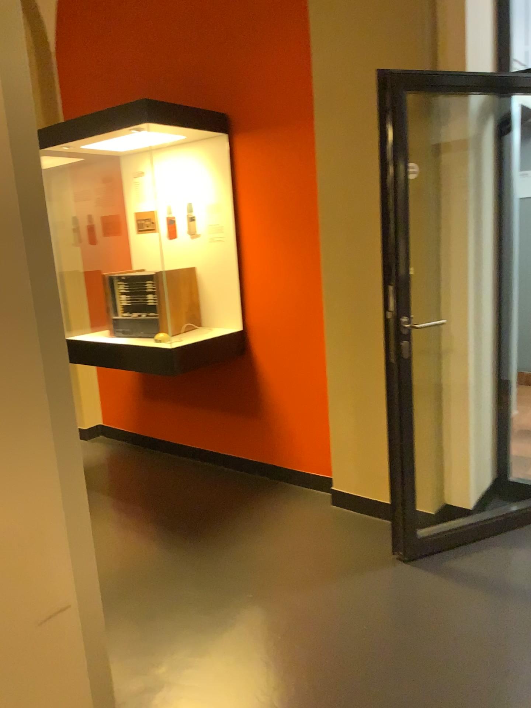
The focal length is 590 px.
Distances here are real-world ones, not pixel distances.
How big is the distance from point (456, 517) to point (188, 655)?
136cm

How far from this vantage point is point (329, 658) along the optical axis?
2016mm

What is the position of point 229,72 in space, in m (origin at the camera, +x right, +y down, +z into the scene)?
(-0.19, -1.49, 3.18)

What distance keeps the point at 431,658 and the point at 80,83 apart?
381 cm

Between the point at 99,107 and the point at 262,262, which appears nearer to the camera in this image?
the point at 262,262

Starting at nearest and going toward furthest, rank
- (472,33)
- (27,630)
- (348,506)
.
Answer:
1. (27,630)
2. (472,33)
3. (348,506)

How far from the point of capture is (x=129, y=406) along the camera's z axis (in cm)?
426

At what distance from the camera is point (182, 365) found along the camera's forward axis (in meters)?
3.13

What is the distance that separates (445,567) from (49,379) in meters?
2.04

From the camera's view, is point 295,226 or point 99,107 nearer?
point 295,226

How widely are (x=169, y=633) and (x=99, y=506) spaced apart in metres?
1.23

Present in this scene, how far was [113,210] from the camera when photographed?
156 inches

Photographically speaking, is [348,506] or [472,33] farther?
[348,506]

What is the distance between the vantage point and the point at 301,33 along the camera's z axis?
2.84 meters

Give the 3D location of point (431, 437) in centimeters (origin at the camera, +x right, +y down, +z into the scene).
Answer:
(78, 43, 276)

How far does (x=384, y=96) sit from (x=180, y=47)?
162 cm

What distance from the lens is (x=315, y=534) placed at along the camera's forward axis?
284 cm

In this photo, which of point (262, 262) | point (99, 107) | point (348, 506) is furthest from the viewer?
point (99, 107)

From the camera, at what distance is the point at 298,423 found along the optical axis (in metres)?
3.34

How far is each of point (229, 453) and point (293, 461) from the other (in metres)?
0.48

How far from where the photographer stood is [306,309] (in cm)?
315

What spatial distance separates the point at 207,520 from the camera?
3049 millimetres

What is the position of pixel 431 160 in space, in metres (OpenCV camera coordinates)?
(0.73, -0.81, 2.55)
